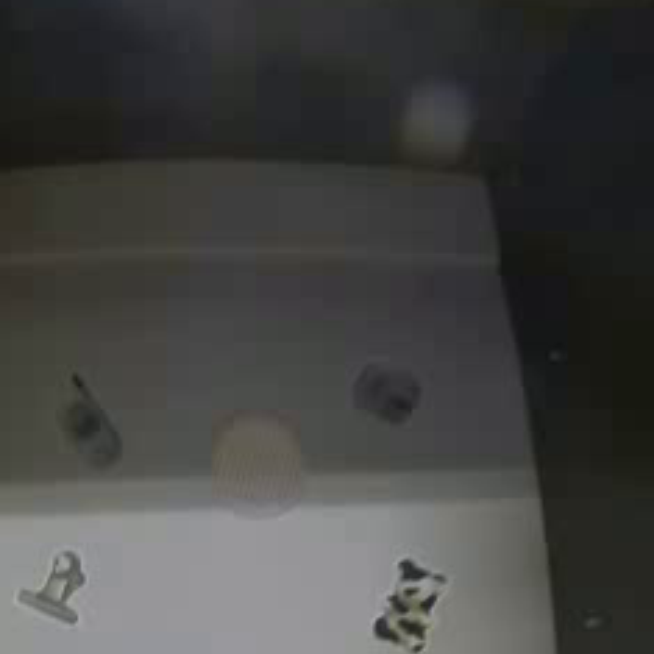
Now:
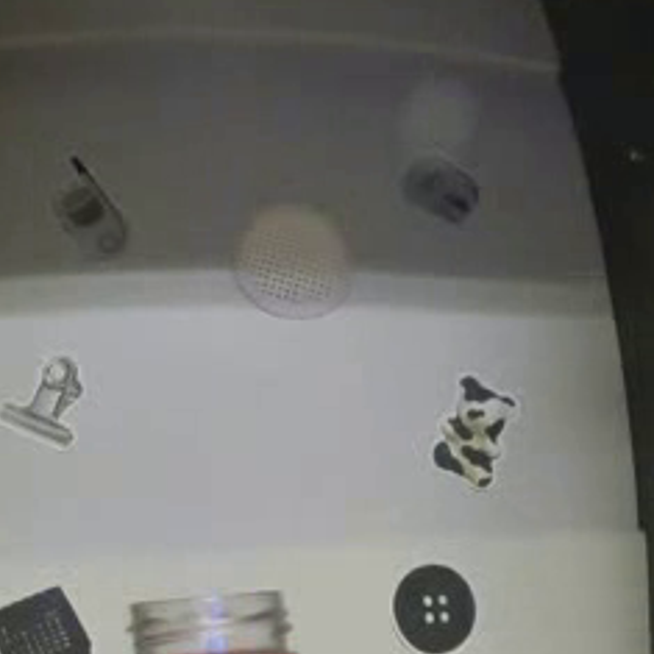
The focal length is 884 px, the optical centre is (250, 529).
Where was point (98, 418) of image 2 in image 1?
[99, 603]
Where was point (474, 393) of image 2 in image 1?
[410, 573]
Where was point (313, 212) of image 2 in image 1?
[275, 423]
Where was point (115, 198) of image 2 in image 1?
[109, 413]
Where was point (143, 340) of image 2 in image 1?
[134, 537]
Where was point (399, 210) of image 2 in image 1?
[350, 414]
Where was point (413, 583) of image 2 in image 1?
out of view
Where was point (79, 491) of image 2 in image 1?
out of view
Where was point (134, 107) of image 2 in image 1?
[122, 324]
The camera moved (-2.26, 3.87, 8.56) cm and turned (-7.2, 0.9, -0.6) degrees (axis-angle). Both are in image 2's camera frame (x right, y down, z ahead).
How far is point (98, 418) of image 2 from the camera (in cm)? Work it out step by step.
In image 1: (99, 603)
Lens distortion: too large to triangulate
Estimated depth ~ 36.6 cm
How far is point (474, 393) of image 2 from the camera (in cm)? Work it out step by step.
In image 1: (410, 573)
Lens distortion: too large to triangulate
Estimated depth ~ 39.0 cm
